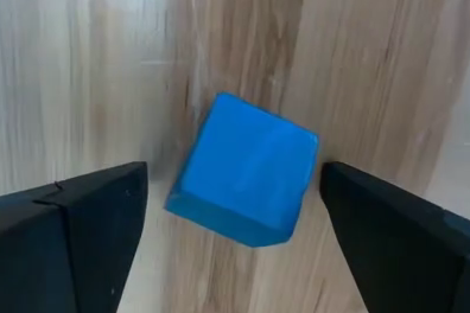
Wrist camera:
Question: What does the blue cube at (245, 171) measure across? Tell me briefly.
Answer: About 2.7 cm, judging by the image.

